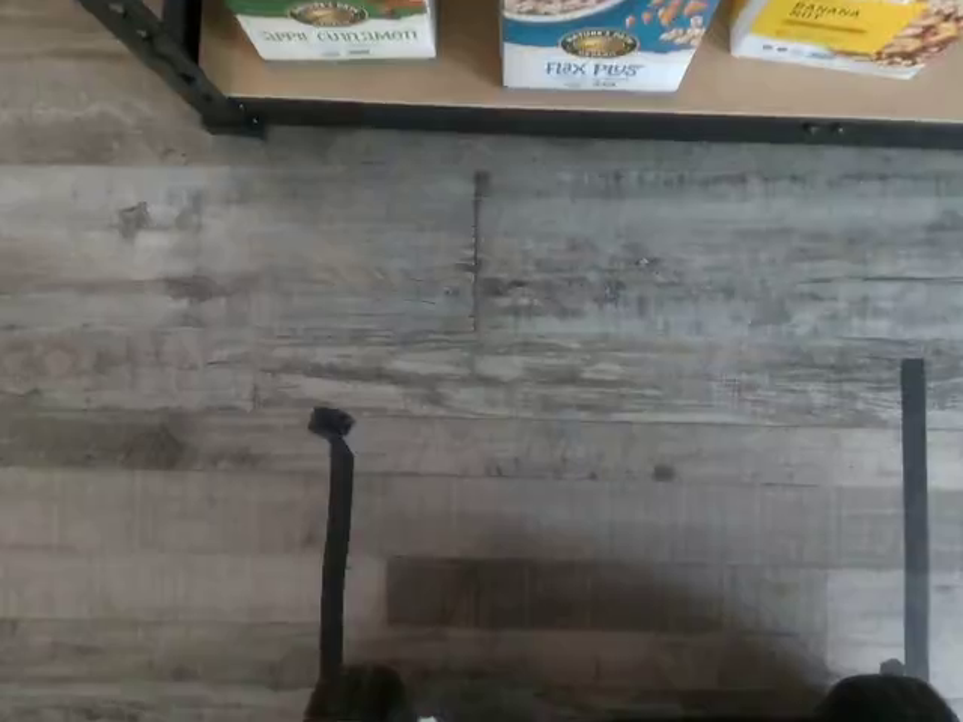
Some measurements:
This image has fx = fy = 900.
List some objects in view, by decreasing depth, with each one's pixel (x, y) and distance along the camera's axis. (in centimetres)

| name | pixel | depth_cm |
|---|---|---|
| black tape strip | [333, 426] | 73.9 |
| black tape strip | [914, 430] | 72.7 |
| blue cereal box | [641, 45] | 57.7 |
| black metal shelf | [169, 44] | 56.5 |

